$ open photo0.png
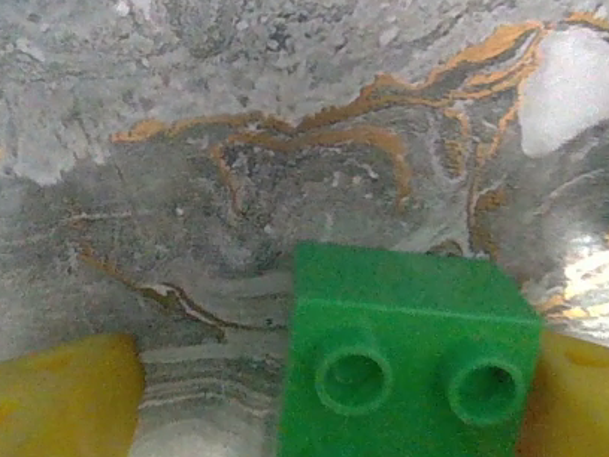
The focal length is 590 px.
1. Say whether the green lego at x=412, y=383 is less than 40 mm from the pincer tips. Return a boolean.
true
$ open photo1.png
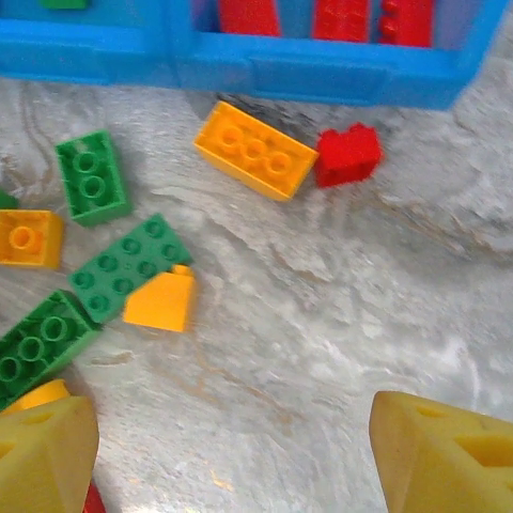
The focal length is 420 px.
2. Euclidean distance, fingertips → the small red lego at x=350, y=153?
roughly 170 mm
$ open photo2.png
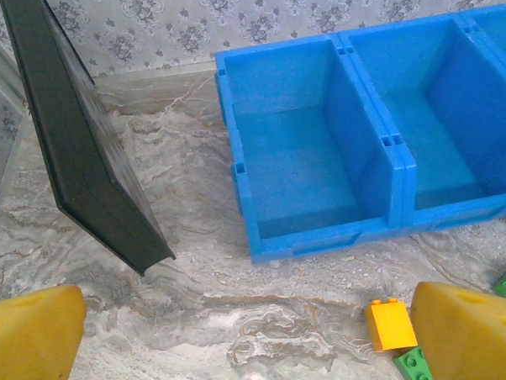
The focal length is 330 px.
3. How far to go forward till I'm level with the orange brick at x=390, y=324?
roughly 149 mm
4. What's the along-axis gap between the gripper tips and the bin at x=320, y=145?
roughly 356 mm
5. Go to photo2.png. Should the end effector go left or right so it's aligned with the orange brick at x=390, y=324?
right
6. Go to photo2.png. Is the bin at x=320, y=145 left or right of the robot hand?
right
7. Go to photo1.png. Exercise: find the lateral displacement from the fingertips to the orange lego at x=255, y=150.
14 mm to the right
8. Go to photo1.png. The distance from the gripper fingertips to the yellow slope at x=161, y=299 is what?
roughly 126 mm
